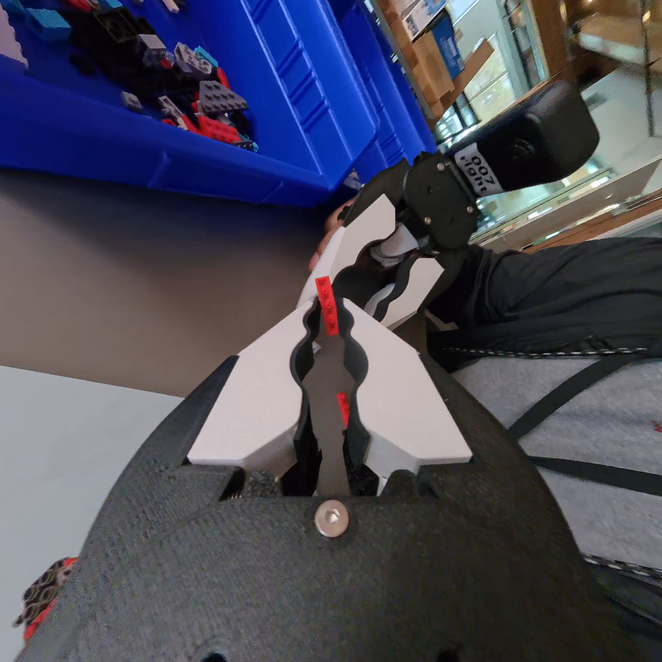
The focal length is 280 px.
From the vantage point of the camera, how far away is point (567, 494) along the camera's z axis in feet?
0.840

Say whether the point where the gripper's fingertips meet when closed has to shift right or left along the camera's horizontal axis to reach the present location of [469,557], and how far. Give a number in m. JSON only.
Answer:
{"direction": "right", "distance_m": 0.022}

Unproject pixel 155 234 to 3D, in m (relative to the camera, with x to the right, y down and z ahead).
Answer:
(-0.100, -0.055, 0.158)

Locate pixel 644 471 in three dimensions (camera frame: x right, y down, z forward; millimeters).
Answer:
(255, 115, 226)

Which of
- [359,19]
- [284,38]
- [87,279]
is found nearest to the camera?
[87,279]

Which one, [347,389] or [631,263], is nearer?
[347,389]

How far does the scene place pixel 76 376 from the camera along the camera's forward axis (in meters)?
0.112

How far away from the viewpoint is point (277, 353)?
96 mm

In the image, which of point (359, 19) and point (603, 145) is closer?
point (359, 19)

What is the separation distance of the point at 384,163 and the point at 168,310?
1.269ft

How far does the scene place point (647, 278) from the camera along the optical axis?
0.294m

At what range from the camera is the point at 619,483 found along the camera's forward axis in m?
0.232

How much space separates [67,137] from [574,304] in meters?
0.442

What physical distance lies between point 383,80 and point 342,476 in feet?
1.627

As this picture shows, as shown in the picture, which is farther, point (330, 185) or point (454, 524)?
point (330, 185)

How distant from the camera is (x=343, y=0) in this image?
37.6cm

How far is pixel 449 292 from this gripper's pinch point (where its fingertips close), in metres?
0.344

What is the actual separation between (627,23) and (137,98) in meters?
6.953

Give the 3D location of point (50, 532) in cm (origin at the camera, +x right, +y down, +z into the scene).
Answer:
(-9.3, 6.7, 9.2)

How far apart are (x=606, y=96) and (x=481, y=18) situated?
2.463 m

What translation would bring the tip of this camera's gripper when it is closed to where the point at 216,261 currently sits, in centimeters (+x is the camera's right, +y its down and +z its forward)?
(-7.6, -3.0, 3.2)

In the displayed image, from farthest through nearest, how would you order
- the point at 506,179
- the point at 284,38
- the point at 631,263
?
the point at 631,263, the point at 284,38, the point at 506,179

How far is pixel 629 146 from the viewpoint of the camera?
372.6cm

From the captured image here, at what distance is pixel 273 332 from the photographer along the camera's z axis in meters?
0.107

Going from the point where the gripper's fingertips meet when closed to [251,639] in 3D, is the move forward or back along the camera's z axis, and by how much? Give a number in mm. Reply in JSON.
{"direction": "back", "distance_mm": 114}

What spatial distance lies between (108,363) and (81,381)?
0.039 feet

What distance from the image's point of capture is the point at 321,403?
0.698 ft
